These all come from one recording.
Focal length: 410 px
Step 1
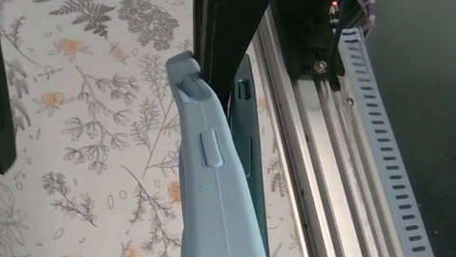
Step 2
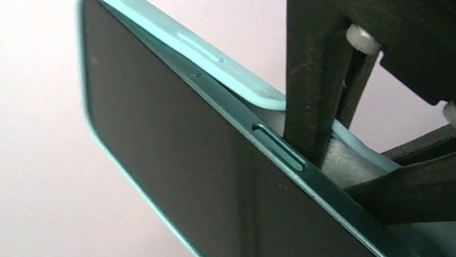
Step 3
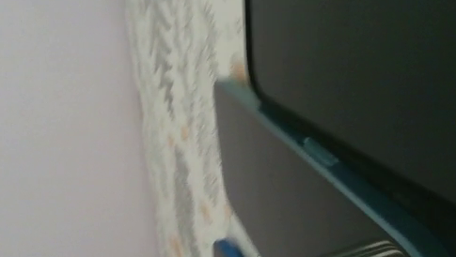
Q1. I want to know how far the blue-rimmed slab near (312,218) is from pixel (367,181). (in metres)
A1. 0.029 m

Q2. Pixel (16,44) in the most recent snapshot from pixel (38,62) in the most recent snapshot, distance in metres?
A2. 0.029 m

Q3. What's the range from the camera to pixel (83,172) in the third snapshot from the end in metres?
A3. 0.324 m

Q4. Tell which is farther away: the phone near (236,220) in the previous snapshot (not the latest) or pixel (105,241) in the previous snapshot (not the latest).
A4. pixel (105,241) in the previous snapshot (not the latest)

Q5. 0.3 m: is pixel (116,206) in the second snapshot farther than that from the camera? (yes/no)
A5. yes

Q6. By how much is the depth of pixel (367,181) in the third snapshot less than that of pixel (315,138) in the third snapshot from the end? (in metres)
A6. 0.313 m

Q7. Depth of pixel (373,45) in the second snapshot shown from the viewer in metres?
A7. 0.072 m

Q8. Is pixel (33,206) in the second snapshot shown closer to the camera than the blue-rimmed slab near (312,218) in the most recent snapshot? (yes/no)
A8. no

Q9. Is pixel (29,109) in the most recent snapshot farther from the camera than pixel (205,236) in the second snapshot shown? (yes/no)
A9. yes

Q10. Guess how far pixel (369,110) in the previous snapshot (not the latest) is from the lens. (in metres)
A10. 0.491 m

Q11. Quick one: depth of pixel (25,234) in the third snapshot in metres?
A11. 0.524 m

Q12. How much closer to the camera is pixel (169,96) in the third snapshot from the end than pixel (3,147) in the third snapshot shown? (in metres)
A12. 0.103 m

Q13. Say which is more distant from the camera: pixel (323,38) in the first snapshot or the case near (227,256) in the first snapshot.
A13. pixel (323,38) in the first snapshot

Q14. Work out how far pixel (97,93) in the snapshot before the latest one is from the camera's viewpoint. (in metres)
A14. 0.162 m

